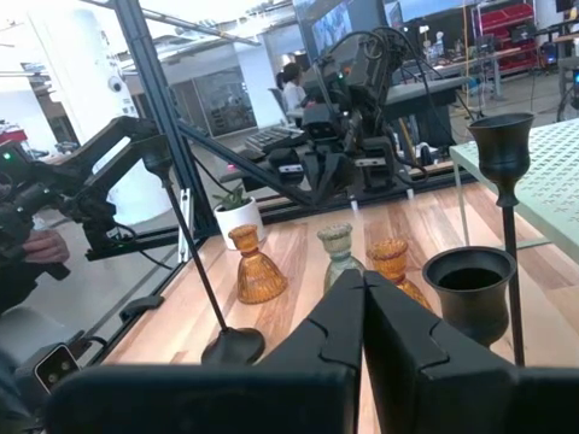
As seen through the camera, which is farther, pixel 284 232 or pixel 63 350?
pixel 284 232

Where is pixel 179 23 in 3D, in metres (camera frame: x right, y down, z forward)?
(-0.999, -1.773, 3.708)

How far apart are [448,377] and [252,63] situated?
13.228 ft

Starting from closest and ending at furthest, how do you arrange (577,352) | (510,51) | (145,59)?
(577,352), (145,59), (510,51)

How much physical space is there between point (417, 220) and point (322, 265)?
17.4 cm

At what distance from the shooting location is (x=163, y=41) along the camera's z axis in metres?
3.81

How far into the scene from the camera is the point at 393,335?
6.9 cm

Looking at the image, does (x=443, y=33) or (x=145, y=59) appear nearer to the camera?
(x=145, y=59)

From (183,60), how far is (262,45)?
75.7 cm

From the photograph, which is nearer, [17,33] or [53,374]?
[53,374]

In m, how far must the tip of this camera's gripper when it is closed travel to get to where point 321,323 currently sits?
0.04

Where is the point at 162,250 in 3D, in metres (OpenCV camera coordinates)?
(-0.254, 0.067, 0.820)

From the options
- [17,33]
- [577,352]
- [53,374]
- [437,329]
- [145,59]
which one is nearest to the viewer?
[437,329]

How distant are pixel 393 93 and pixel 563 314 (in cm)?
95.1

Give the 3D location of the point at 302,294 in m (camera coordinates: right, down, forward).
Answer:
(0.017, 0.096, 0.487)

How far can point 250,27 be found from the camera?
3.71 meters

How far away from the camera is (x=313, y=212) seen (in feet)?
2.48

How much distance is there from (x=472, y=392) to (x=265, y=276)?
18.57 inches

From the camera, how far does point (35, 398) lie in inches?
15.68

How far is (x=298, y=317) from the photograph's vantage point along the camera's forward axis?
17.43 inches

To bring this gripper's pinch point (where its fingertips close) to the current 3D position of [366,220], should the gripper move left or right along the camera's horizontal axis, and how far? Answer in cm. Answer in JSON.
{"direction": "right", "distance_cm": 11.0}

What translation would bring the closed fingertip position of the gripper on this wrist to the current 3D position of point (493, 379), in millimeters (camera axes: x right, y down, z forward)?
(-1, -4, -71)

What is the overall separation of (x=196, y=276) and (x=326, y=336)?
1.935 feet

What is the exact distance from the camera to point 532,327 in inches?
12.61

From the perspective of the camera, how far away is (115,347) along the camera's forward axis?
494 millimetres

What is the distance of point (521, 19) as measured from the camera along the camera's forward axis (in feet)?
14.79

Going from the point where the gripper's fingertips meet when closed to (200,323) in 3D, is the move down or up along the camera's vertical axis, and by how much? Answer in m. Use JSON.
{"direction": "down", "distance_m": 0.111}
